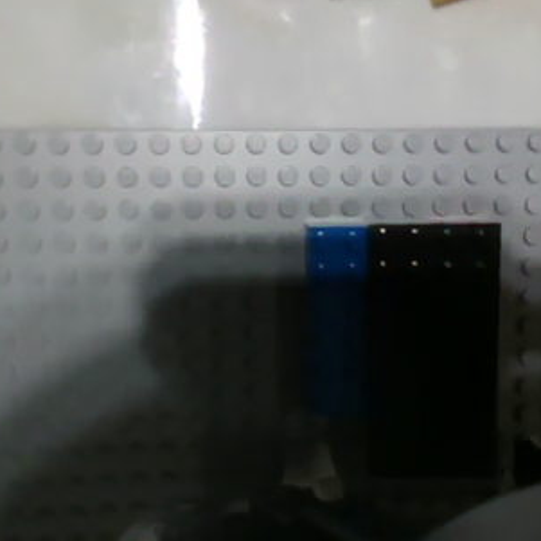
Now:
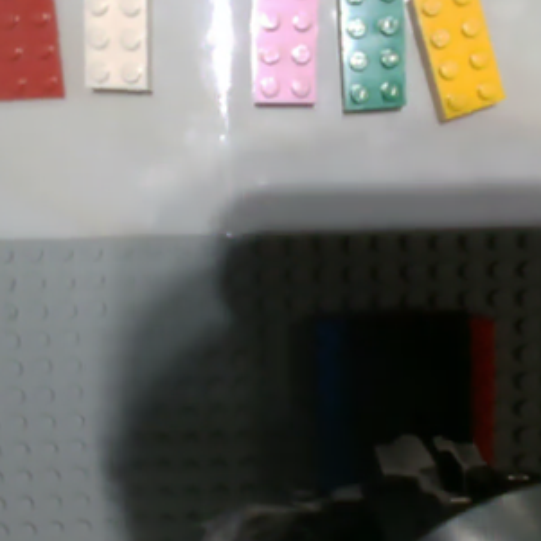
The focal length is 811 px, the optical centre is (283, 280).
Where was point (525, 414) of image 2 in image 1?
[526, 340]
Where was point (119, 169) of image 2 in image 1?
[74, 49]
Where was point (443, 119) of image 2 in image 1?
[437, 1]
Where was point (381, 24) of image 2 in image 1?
out of view
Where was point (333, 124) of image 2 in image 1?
[319, 6]
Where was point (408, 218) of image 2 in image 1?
[400, 116]
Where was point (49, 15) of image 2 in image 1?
out of view
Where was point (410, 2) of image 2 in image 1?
out of view
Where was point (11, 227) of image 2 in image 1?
out of view
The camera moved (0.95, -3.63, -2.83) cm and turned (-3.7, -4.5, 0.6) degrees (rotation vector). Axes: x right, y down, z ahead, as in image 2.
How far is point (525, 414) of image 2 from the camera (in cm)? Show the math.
Match in image 1: (526, 340)
Lens distortion: small
Without the rotation = (526, 340) rotated by (3.7, 4.5, -0.6) degrees = (597, 285)
Parallax in y = 285 − 414 = -129 px
Pixels from centre = 285 − 280 = 5 px
Depth = (focal length × move down − pixels from centre × move ahead) / parallax = (811 × (-3.63) − 5 × (-2.83)) / (-129) = (-2943.93 − (-14.15)) / (-129) = -2929.78 / (-129) = 22.7 cm
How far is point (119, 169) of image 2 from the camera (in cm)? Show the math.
Match in image 1: (74, 49)
Lens distortion: small
Without the rotation = (74, 49) rotated by (3.7, 4.5, -0.6) degrees = (135, -2)
Parallax in y = -2 − 169 = -171 px
Pixels from centre = -2 − 280 = -282 px
Depth = (focal length × move down − pixels from centre × move ahead) / parallax = (811 × (-3.63) − (-282) × (-2.83)) / (-171) = (-2943.93 − 798.06) / (-171) = -3741.99 / (-171) = 21.9 cm
